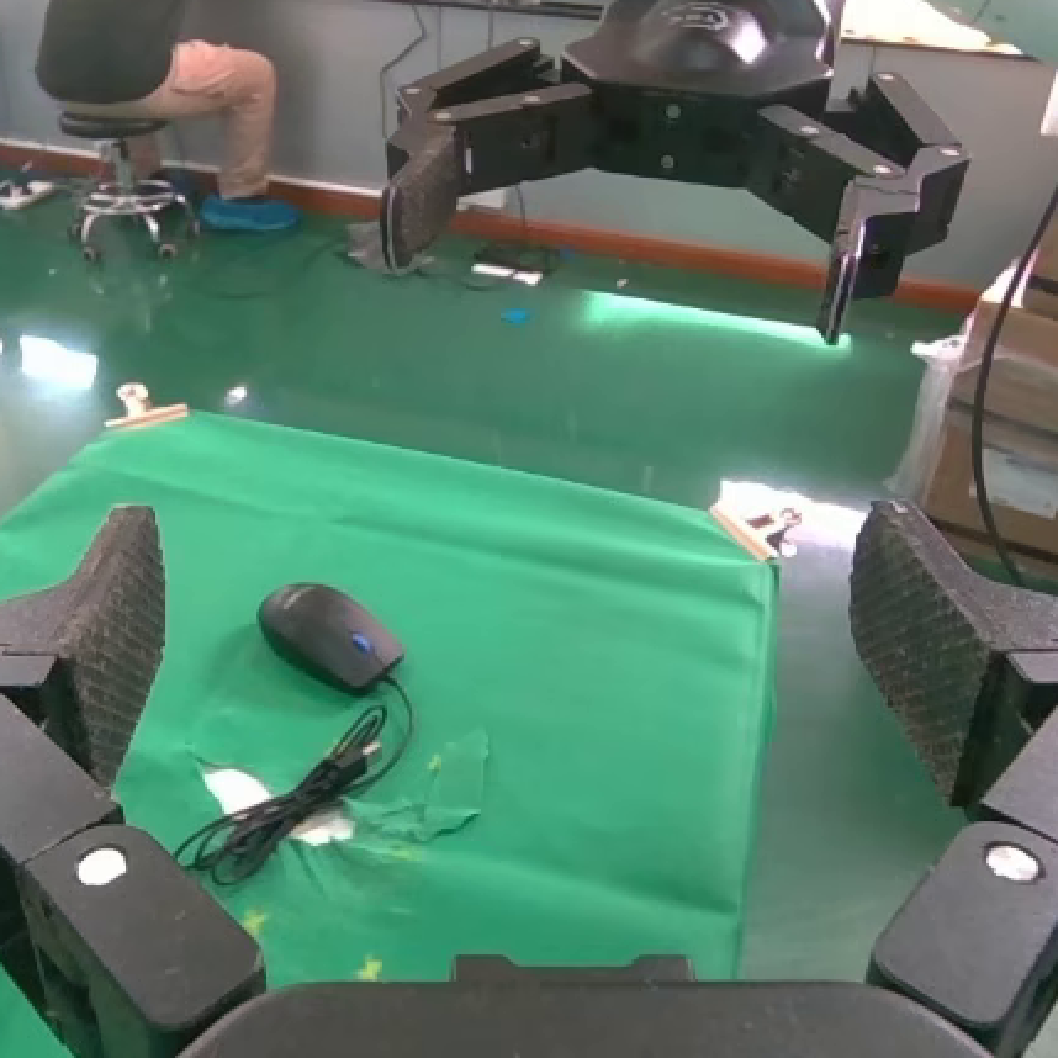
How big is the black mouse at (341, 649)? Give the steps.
Real size ≈ 9.3 cm
Edge pixels: (277, 590), (377, 682)
Size in the image = √((377 − 277)² + (682 − 590)²) = 136 px
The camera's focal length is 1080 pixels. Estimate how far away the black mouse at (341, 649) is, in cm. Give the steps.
Depth = focal length × real size / size in the image = 1080 × 9.3 / 136 = 73.9 cm
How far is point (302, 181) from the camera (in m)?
3.658
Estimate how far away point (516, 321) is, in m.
3.010
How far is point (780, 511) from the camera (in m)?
2.252
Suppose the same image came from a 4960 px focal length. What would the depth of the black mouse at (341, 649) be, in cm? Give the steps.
Depth = focal length × real size / size in the image = 4960 × 9.3 / 136 = 339.2 cm
